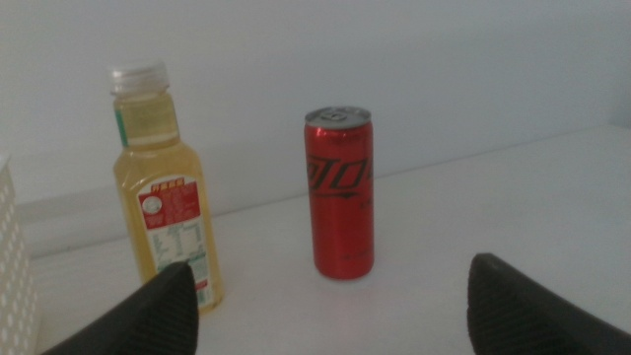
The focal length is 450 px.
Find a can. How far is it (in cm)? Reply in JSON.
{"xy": [339, 192], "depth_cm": 35.8}
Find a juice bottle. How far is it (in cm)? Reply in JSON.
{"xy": [162, 187], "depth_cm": 31.8}
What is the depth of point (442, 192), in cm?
56.8
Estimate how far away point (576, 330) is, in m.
0.079
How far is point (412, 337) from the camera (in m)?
0.342
